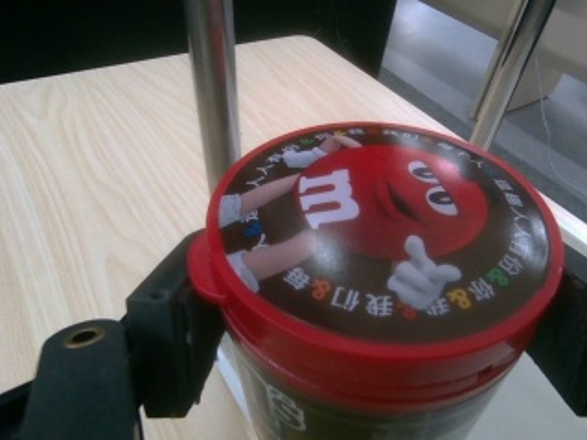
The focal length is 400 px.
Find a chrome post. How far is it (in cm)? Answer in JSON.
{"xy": [214, 87], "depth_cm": 10.8}
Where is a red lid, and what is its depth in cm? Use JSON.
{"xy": [381, 242], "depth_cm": 7.2}
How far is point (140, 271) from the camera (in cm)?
27.3
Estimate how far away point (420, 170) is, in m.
0.088
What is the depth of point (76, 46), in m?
0.550
